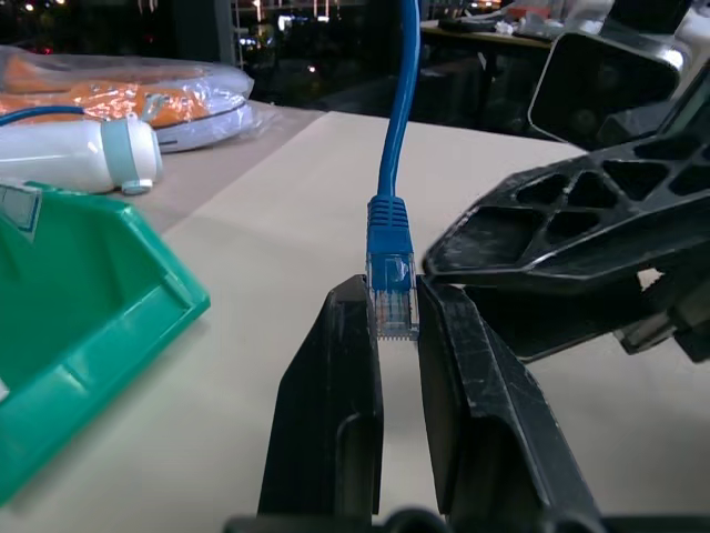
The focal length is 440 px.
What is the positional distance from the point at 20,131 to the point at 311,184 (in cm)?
22.8

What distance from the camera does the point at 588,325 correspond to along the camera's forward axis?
106 millimetres

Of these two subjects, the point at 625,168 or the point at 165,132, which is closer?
the point at 625,168

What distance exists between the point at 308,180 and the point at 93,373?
282 mm

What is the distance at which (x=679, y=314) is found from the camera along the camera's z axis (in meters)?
0.100

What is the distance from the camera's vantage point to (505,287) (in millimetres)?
85

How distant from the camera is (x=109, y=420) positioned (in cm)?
19.1

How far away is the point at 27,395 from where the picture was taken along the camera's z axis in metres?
0.155

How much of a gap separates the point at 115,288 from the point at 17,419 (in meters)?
0.083

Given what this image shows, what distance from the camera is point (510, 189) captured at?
9.9cm

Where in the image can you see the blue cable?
(389, 233)

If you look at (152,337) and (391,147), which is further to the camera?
(152,337)

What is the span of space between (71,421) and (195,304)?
0.232ft

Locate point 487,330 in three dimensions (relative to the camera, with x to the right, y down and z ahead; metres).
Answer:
(0.022, 0.010, 0.072)

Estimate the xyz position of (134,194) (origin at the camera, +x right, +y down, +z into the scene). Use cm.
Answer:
(-18.6, -6.2, 37.1)

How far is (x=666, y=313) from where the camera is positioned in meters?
0.103

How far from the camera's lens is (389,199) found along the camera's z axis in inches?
4.29

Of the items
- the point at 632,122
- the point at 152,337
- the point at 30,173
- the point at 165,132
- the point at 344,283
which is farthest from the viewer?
the point at 165,132
